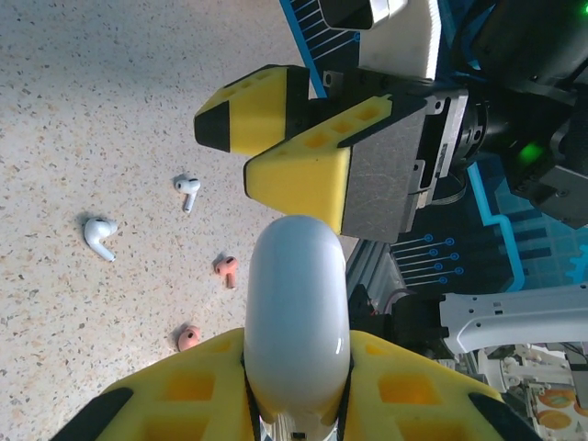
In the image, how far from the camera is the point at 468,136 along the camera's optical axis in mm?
203

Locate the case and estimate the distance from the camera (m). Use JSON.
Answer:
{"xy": [297, 312], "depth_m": 0.064}

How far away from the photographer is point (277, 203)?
0.14 meters

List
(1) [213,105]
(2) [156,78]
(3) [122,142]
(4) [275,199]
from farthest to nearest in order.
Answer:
(2) [156,78], (3) [122,142], (1) [213,105], (4) [275,199]

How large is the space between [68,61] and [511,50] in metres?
0.30

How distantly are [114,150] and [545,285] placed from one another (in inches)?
31.12

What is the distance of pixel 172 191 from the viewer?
0.33 m

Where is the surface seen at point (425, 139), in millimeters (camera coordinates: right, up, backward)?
(57, 35, -153)

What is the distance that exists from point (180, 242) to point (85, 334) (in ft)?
0.35

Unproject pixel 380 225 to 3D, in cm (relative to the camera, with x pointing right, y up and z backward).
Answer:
(3.6, -0.2, -14.8)

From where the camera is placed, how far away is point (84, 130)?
0.27m

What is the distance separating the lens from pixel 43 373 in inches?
8.34

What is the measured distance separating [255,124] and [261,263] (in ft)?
0.48

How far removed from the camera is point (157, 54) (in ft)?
1.14

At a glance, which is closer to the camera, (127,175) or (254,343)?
(254,343)

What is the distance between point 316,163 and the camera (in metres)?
0.13

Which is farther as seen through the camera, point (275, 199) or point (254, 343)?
point (275, 199)

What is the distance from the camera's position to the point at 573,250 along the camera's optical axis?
0.66 meters
